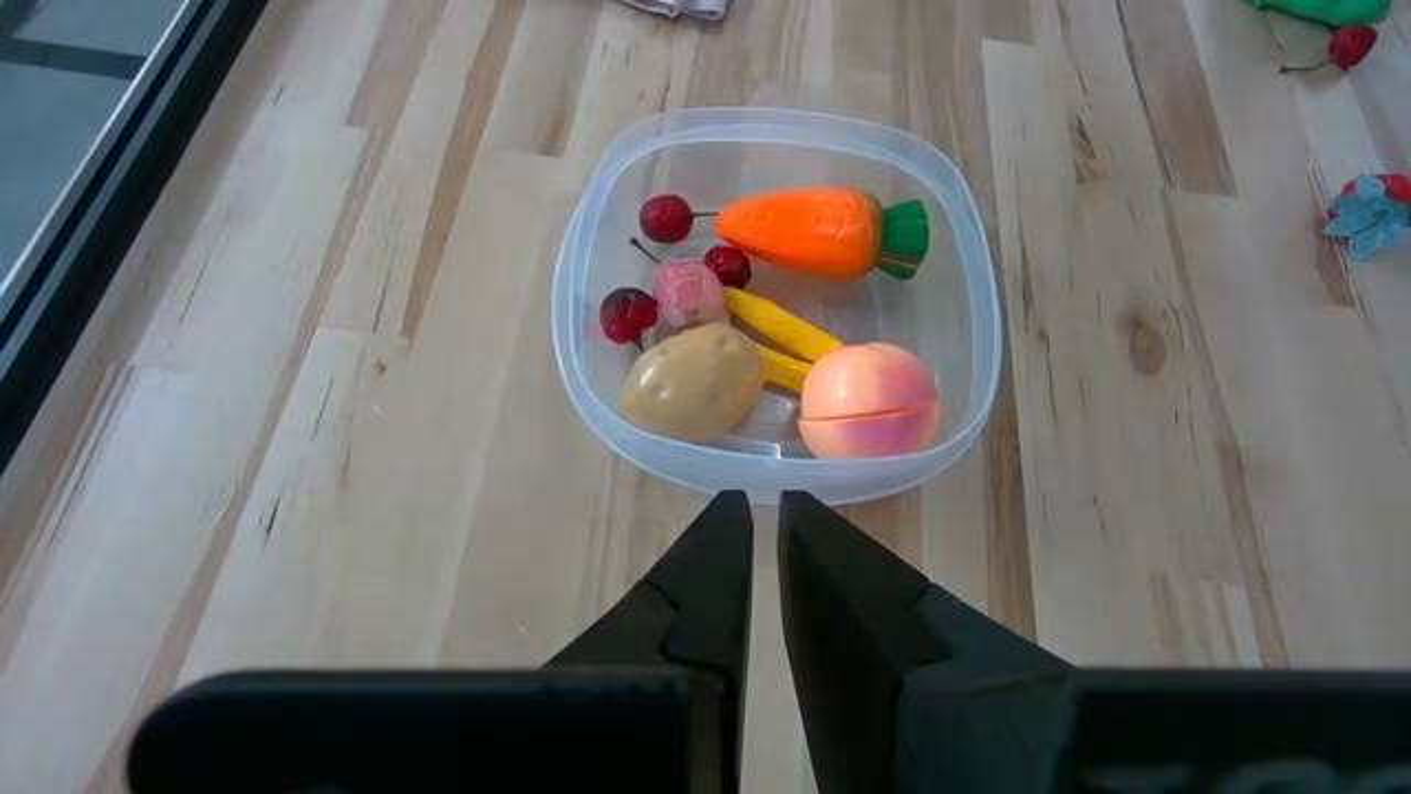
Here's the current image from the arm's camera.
Operator: If you pan a magnifier downward starting at the photo's top edge, which of the tupperware at pixel x=713, y=155 or the tan potato at pixel x=693, y=384 does it pass over first?
Robot: The tupperware.
Operator: Cutting away the image from the top down, is the tupperware at pixel x=713, y=155 gone before the tan potato at pixel x=693, y=384?
Robot: Yes.
Operator: Along a one-metre shelf, which could you line up more of, end to end: the tupperware at pixel x=713, y=155 or the tan potato at pixel x=693, y=384?
Robot: The tan potato.
Operator: If each were laid down on its own shelf, which would need the shorter shelf, the carrot at pixel x=821, y=230 or the tupperware at pixel x=713, y=155?
Robot: The carrot.
